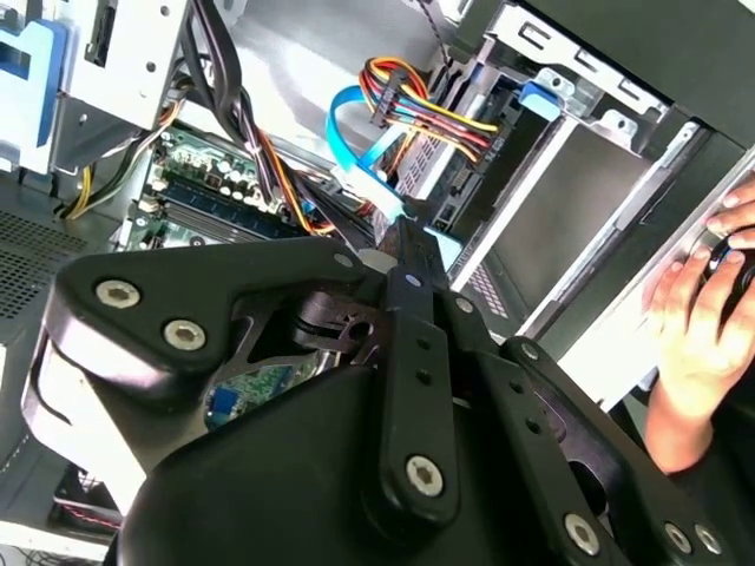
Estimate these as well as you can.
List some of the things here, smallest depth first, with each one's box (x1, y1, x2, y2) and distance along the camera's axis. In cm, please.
- multicolored wire bundle: [359, 57, 498, 163]; 19.4 cm
- black cable bundle: [176, 0, 334, 235]; 24.0 cm
- multicolored wire bundle: [258, 130, 335, 236]; 29.4 cm
- multicolored wire bundle: [59, 91, 185, 221]; 33.5 cm
- green circuit board: [150, 129, 283, 215]; 34.0 cm
- green circuit board: [125, 215, 223, 251]; 36.3 cm
- green circuit board: [205, 354, 319, 429]; 45.4 cm

